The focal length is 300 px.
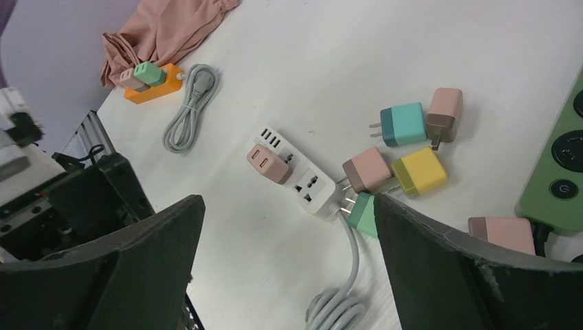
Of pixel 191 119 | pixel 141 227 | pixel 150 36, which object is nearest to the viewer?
pixel 141 227

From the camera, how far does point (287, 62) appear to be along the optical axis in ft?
1.593

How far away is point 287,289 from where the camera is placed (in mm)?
367

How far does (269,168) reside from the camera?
0.345 meters

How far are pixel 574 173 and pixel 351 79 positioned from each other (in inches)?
10.19

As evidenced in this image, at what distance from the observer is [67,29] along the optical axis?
690 mm

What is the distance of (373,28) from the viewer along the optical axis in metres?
0.419

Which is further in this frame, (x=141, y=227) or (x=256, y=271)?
(x=256, y=271)

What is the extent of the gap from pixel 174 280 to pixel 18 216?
0.190 metres

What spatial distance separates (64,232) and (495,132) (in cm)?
41.1

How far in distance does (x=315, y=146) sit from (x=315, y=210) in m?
0.100

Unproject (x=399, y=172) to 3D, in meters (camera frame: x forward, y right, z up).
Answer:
(0.315, 0.116, -0.007)

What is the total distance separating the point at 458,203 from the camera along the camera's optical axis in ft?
0.986

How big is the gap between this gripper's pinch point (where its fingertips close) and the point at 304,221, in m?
0.241

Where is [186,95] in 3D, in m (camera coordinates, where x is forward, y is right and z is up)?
(0.541, -0.188, 0.128)

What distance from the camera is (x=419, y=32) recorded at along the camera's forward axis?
1.247 ft

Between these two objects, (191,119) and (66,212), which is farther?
(191,119)

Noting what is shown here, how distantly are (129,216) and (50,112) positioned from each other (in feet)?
2.362

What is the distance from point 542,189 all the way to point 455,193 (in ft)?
0.235

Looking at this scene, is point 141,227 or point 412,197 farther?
point 412,197

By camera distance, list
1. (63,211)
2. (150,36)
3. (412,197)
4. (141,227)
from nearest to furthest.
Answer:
(141,227)
(63,211)
(412,197)
(150,36)

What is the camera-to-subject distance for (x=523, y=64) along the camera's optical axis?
30.8 centimetres

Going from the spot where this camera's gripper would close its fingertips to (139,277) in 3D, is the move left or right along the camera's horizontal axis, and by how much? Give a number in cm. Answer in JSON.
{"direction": "left", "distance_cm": 4.3}

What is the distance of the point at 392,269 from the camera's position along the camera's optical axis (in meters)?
0.122

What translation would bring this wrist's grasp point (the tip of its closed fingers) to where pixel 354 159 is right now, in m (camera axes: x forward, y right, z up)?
(0.195, 0.076, 0.024)

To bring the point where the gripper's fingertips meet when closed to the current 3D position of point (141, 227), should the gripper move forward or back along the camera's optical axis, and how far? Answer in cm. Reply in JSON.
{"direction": "back", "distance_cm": 5.0}

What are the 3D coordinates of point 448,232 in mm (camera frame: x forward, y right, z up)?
(94, 50, -21)
